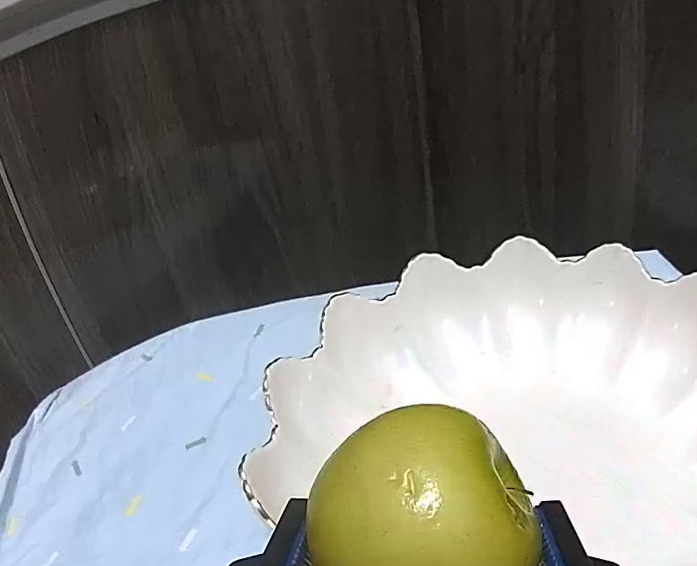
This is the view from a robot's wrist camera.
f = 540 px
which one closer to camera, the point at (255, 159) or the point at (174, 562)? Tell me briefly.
The point at (174, 562), it seems.

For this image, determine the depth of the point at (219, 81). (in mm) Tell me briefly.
The point at (219, 81) sits about 454mm away.

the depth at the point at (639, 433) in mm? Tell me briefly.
The camera is 259mm from the point at (639, 433).

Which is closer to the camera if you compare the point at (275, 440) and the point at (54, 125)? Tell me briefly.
The point at (275, 440) is closer to the camera.

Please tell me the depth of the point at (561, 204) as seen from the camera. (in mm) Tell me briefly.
The camera is 514mm from the point at (561, 204).

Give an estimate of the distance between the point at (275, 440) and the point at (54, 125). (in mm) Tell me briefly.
Approximately 318mm.

